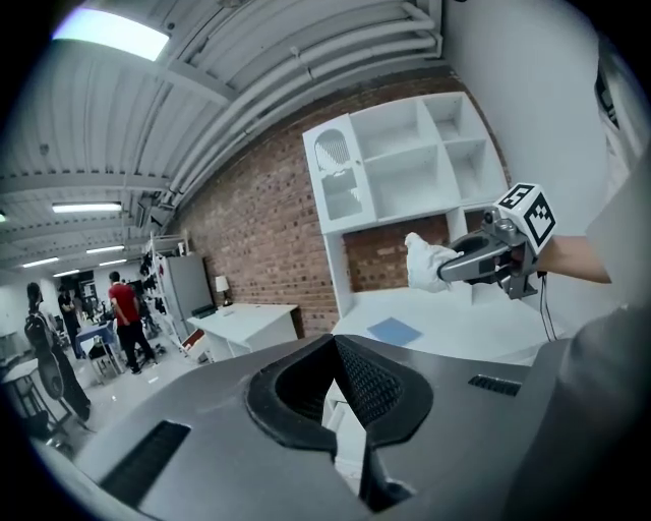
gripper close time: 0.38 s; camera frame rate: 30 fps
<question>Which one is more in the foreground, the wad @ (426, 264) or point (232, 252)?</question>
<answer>the wad @ (426, 264)</answer>
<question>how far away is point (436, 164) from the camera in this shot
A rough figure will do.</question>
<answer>655 millimeters</answer>
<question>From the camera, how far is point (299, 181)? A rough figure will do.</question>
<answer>1208 millimeters</answer>
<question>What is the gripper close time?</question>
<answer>The gripper close time is 0.38 s.</answer>
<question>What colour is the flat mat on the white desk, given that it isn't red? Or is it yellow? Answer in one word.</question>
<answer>Blue</answer>
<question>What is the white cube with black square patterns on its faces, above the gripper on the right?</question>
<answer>It is a cube of fiducial markers.</answer>
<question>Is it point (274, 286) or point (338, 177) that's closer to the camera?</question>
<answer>point (338, 177)</answer>
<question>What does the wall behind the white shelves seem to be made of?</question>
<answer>It seems to be made of brick.</answer>
